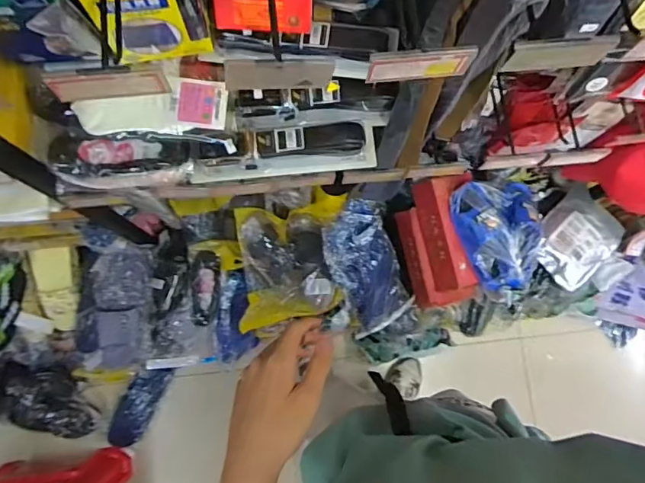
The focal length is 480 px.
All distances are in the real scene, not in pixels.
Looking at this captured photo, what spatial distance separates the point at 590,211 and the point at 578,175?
0.103 meters

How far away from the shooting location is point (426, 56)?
17.70 inches

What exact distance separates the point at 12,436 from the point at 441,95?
1.515 meters

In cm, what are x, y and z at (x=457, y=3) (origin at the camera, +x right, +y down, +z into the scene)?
(16.2, -28.6, 58.1)

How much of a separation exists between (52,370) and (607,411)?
1.834 m

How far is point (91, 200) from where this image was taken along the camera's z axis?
800 mm

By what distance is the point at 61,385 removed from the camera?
1455 mm

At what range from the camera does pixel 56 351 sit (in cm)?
139.0

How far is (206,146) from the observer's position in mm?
742

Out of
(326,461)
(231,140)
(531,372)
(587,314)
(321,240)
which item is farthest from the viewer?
(531,372)

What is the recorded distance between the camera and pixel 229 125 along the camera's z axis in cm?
73.5

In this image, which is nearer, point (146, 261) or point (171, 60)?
point (171, 60)

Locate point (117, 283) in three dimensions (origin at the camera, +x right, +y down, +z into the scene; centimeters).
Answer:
(-51.0, 10.5, 120.0)

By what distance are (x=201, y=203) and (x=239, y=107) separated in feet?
1.696

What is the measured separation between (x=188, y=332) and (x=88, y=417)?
47.2 cm

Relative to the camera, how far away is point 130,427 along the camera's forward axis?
1495 millimetres

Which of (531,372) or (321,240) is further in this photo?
(531,372)

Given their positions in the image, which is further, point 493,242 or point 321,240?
point 321,240

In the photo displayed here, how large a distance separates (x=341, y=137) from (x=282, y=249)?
0.499m

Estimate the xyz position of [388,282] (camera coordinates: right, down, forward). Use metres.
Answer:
(0.176, 0.109, 1.288)

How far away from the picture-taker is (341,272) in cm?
126.8

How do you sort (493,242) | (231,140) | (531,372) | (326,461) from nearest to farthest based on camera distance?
(326,461) < (231,140) < (493,242) < (531,372)

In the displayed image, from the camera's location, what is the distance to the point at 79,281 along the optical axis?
131.7cm
